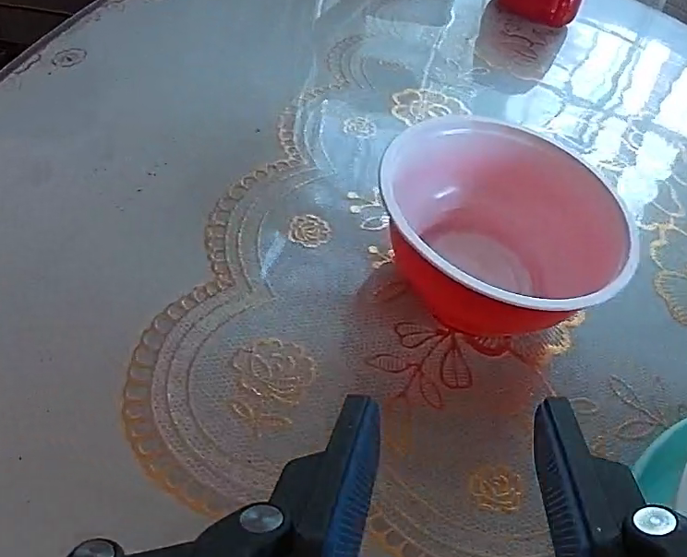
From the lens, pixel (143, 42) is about 36.1cm away.
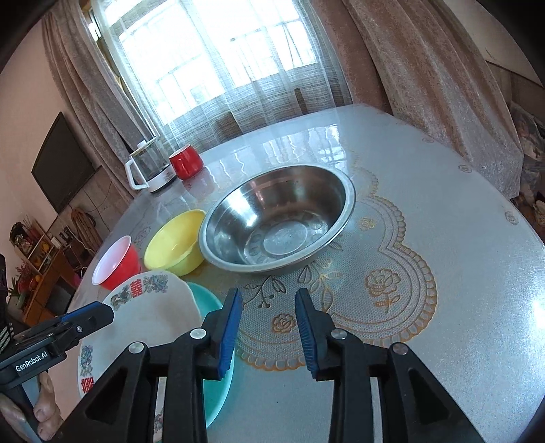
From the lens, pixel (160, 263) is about 28.6cm away.
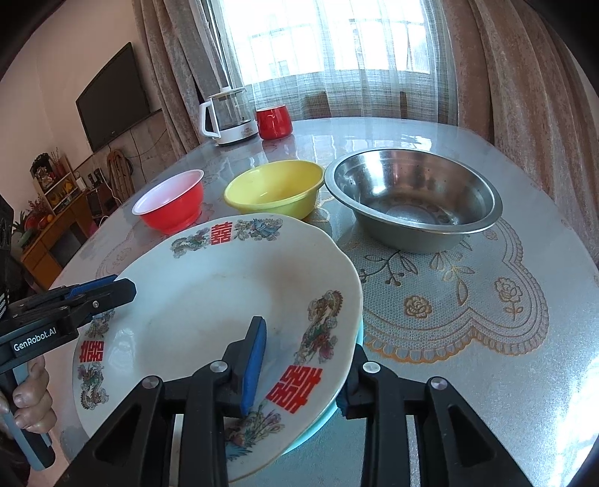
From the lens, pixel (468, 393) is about 9.6cm away.
